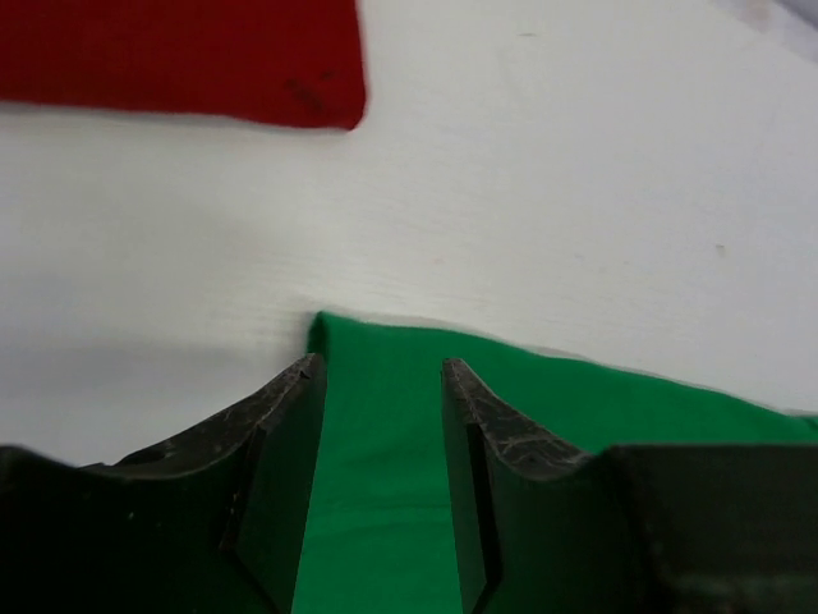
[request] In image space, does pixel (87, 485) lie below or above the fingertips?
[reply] In the picture, pixel (87, 485) is below the fingertips.
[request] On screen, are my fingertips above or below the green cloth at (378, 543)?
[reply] The fingertips appear above the green cloth at (378, 543) in the photo.
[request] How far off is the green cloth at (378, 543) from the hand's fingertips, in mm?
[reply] I'd put it at 132mm.
